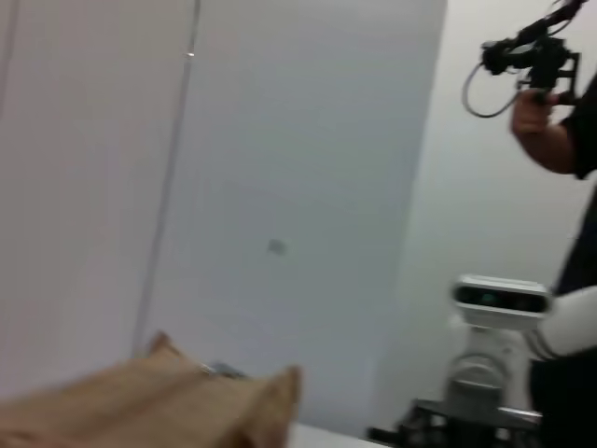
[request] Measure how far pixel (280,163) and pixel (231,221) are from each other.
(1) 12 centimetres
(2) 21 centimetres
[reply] (1)
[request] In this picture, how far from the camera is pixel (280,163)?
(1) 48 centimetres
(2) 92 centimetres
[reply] (2)
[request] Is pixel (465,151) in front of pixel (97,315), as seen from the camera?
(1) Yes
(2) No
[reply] (2)
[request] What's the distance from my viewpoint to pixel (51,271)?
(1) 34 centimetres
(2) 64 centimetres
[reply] (2)
